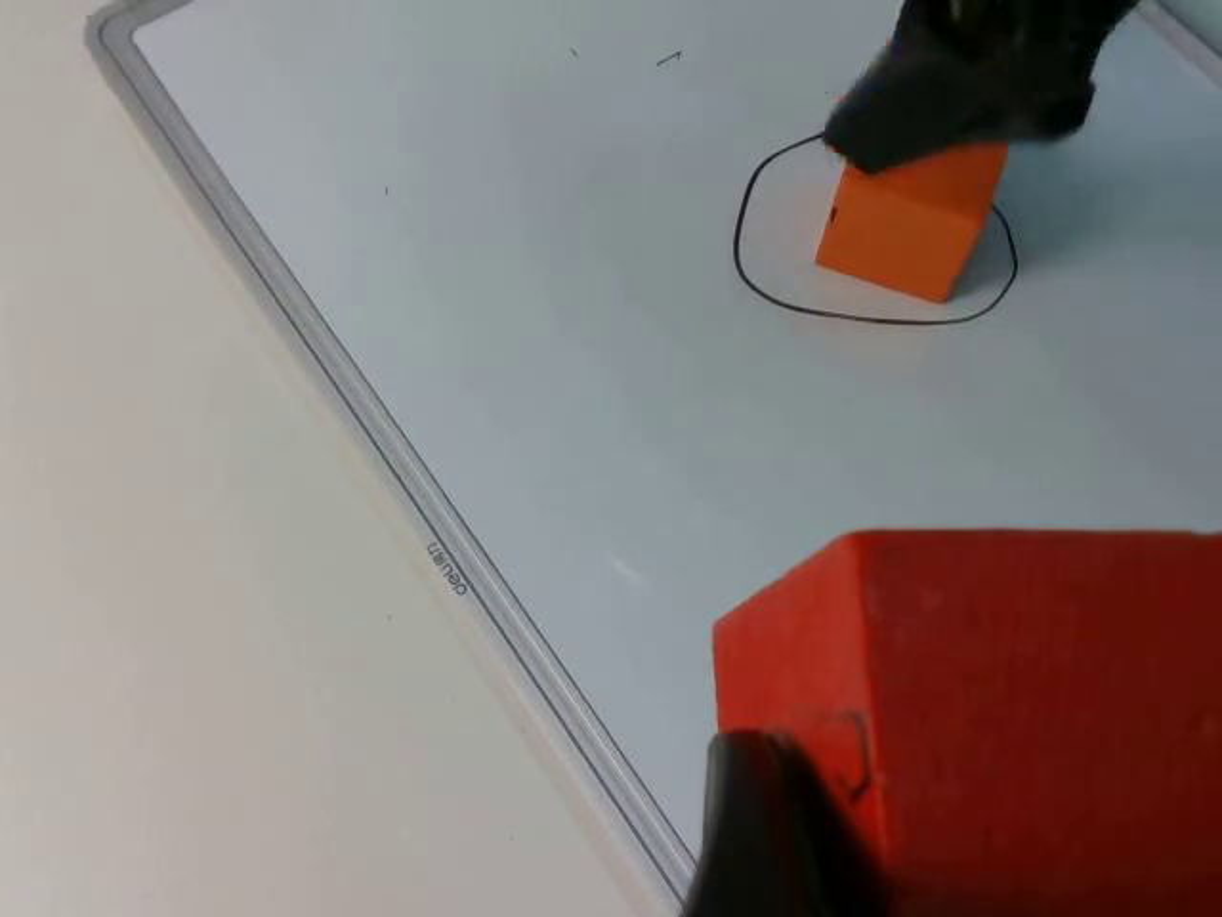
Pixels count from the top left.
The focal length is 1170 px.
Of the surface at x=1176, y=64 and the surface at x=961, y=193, the surface at x=961, y=193 is higher.
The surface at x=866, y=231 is 1.3 inches above the tabletop.
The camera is 14.8 inches above the tabletop.
